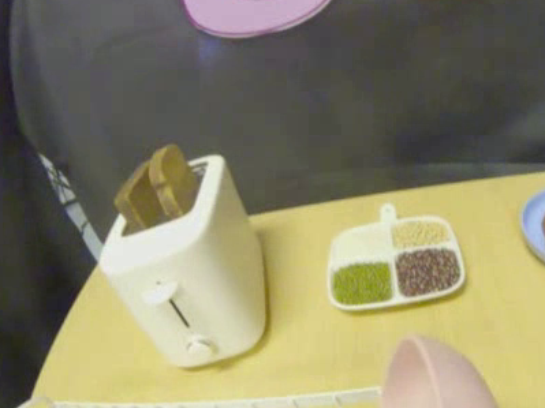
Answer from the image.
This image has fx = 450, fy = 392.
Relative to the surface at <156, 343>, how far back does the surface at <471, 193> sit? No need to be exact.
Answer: Around 21cm.
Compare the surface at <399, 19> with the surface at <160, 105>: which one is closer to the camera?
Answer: The surface at <399, 19>.
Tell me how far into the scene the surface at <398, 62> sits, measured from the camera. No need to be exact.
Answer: Around 69cm.
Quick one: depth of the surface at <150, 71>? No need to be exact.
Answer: Around 74cm.
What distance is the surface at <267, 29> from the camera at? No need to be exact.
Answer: Around 68cm.
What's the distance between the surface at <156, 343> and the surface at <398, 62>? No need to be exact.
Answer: Around 58cm.
